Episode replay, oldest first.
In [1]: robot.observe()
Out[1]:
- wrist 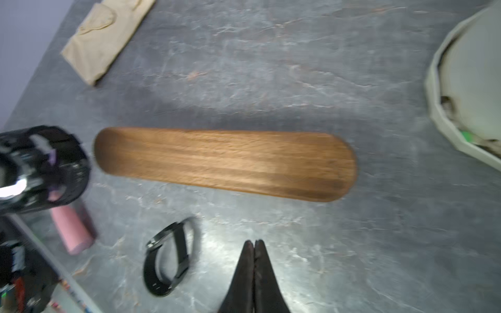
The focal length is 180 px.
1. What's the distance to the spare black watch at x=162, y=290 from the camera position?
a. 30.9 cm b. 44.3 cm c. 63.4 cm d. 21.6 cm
d
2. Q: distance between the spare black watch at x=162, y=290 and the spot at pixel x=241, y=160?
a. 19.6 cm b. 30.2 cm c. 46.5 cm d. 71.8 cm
a
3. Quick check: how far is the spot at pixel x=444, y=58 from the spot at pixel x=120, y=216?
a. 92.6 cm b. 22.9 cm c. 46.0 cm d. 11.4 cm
c
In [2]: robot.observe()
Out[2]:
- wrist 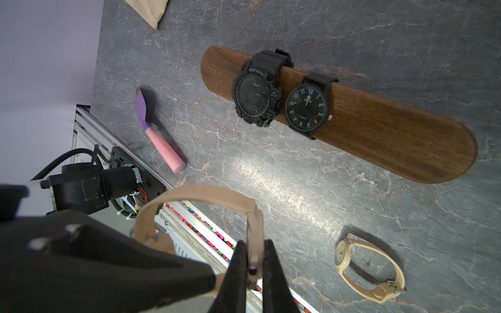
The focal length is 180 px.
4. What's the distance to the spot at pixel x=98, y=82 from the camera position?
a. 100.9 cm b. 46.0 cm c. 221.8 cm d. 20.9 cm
b
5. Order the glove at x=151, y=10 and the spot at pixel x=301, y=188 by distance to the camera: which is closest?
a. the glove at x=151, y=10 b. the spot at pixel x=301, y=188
b
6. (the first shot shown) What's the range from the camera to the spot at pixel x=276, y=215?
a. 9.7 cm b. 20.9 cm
b
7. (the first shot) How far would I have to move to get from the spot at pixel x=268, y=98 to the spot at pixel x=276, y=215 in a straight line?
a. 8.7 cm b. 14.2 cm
b
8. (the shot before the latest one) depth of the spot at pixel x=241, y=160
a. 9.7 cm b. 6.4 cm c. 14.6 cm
c
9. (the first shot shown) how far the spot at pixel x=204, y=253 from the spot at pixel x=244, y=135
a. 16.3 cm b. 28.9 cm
a
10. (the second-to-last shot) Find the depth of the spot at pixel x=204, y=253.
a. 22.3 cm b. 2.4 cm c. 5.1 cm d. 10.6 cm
a
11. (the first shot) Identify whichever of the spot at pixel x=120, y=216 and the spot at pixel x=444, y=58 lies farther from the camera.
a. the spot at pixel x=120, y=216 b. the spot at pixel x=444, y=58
a
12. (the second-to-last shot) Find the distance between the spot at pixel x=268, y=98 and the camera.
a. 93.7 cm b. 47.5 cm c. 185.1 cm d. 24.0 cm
d
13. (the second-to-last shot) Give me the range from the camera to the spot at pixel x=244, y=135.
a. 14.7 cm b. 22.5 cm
a
